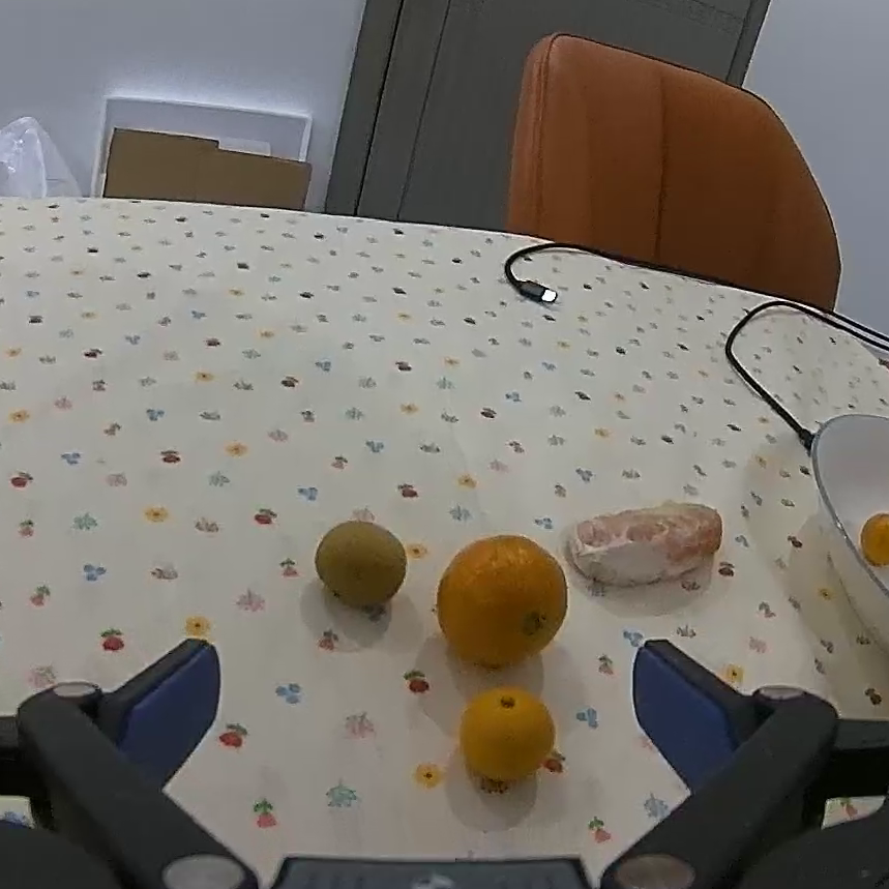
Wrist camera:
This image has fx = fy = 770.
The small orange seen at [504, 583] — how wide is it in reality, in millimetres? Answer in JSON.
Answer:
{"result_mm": 39}
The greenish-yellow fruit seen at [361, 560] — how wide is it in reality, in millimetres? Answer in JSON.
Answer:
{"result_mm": 28}
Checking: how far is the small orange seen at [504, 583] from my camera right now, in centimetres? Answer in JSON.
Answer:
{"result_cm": 21.6}
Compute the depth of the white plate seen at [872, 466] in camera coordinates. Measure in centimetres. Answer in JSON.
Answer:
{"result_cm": 35.5}
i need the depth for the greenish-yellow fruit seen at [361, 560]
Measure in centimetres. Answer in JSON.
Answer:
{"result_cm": 23.2}
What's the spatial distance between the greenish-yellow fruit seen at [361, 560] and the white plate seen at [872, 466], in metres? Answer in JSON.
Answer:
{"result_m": 0.281}
